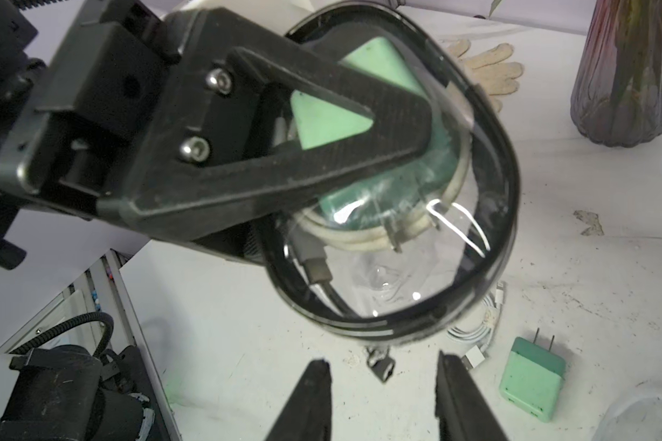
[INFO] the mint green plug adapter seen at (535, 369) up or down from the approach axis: down
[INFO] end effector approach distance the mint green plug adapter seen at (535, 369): 135 millimeters
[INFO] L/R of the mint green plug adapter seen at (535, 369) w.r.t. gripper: right
